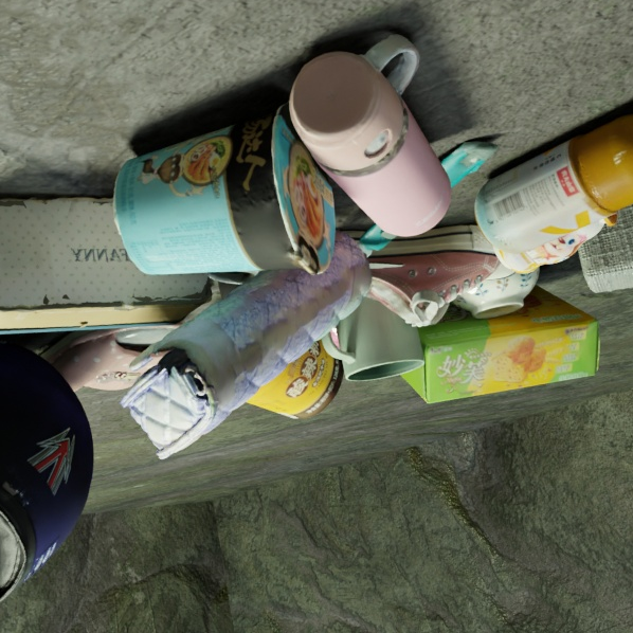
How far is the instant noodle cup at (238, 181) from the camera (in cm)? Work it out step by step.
Edge pixels: (112, 196), (334, 196)
Actual span across the line of sight ≈ 14.2 cm
Apparent span = 334 − 112 = 222 px
Focal length ≈ 970 px
Distance from the camera = focal length × actual span ÷ apparent span = 970 × 14.2 ÷ 222 = 62.0 cm
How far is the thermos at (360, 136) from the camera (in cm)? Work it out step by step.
Edge pixels: (346, 52), (391, 234)
Actual span across the line of sight ≈ 12.2 cm
Apparent span = √((391 − 346)² + (234 − 52)²) = 187 px
Distance from the camera = focal length × actual span ÷ apparent span = 970 × 12.2 ÷ 187 = 63.3 cm
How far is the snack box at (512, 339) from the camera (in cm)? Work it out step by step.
Edge pixels: (402, 377), (599, 340)
Actual span across the line of sight ≈ 23.0 cm
Apparent span = √((599 − 402)² + (377 − 340)²) = 200 px
Distance from the camera = focal length × actual span ÷ apparent span = 970 × 23.0 ÷ 200 = 111.5 cm
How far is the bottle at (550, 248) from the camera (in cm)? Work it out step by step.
Edge pixels: (497, 258), (616, 220)
Actual span across the line of sight ≈ 11.4 cm
Apparent span = √((616 − 497)² + (258 − 220)²) = 125 px
Distance from the camera = focal length × actual span ÷ apparent span = 970 × 11.4 ÷ 125 = 88.5 cm
